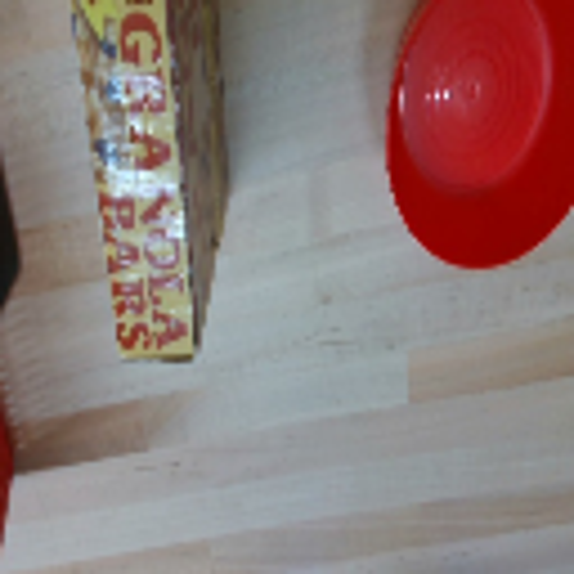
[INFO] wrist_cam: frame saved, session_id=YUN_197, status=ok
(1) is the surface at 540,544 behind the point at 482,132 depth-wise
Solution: Yes
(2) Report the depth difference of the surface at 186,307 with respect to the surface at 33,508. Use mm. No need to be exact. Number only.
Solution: -223
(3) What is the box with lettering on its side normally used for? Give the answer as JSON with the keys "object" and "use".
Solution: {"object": "granola bar box", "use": "packaging and storing granola bars"}
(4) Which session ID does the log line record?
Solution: YUN_197
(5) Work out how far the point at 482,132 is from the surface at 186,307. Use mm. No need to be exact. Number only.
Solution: 211
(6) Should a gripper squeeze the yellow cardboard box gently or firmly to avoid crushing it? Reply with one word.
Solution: Gently
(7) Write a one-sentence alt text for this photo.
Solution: A yellow box with red lettering and a round, shiny red object sit on a pale wooden surface.
